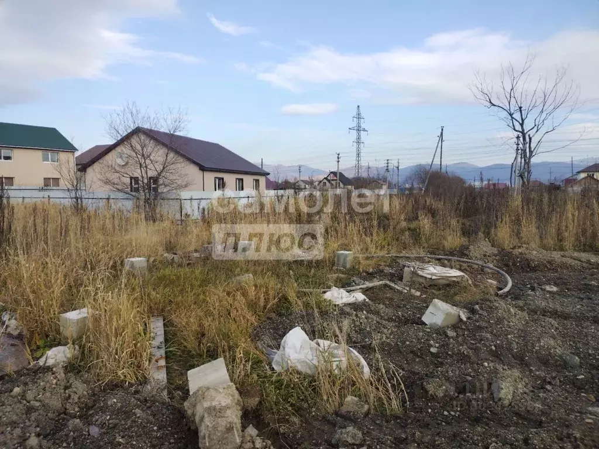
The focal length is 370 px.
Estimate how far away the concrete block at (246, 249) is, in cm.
618.8
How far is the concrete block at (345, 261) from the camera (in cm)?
580.5
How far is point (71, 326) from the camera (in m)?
2.94
